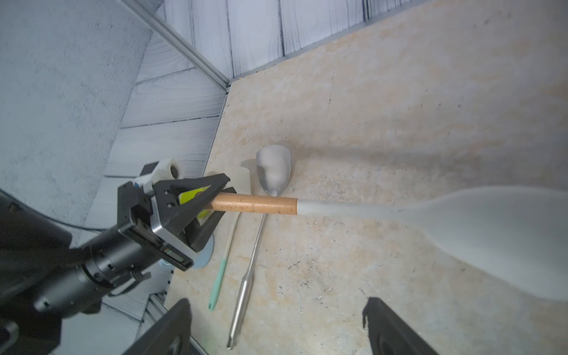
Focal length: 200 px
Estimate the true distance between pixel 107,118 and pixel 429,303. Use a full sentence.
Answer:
A string stretched from pixel 107,118 to pixel 429,303 would measure 0.756 metres.
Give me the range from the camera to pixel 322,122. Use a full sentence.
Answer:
Measured from the camera, pixel 322,122 is 0.416 metres away.
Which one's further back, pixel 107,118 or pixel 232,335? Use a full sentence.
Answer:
Between pixel 232,335 and pixel 107,118, the one that lies farther from the camera is pixel 107,118.
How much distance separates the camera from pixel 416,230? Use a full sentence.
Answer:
As far as I can tell, pixel 416,230 is 0.270 metres from the camera.
